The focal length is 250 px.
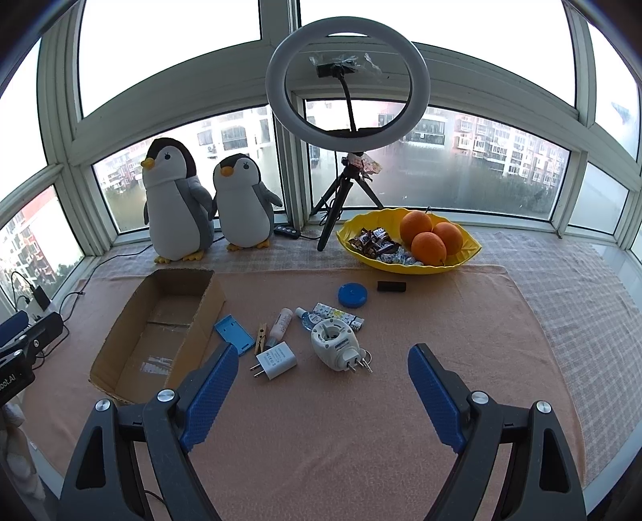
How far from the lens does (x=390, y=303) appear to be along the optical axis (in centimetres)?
41.0

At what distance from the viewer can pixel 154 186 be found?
17.04 inches

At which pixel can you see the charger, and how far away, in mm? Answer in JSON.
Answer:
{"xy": [277, 359], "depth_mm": 317}

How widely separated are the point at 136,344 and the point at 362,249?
0.477m

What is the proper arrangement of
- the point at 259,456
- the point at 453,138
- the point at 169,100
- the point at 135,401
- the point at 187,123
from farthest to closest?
the point at 453,138 > the point at 187,123 > the point at 169,100 > the point at 135,401 > the point at 259,456

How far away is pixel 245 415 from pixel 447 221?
1.822ft

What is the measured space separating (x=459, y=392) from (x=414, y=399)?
24.9 centimetres

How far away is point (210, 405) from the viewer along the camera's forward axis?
80 millimetres

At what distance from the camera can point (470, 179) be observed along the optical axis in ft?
1.806

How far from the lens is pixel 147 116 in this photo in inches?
14.47

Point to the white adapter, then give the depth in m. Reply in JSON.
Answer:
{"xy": [335, 344], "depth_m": 0.299}

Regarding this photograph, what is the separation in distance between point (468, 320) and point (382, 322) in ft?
0.511

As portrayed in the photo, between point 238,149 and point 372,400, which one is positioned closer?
point 372,400

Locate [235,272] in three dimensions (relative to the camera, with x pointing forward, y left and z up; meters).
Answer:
(0.496, 0.179, 0.013)

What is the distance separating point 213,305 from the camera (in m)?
0.382

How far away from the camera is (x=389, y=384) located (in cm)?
30.3

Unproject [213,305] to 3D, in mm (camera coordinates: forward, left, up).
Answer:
(382, 180, -44)

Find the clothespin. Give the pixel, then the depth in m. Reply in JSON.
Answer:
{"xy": [261, 338], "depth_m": 0.358}

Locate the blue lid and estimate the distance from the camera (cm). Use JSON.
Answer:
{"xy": [352, 294], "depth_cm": 41.2}

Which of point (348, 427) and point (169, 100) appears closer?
point (348, 427)

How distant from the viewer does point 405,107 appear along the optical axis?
0.321 metres

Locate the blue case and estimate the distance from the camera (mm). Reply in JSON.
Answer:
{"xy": [235, 333], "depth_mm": 373}
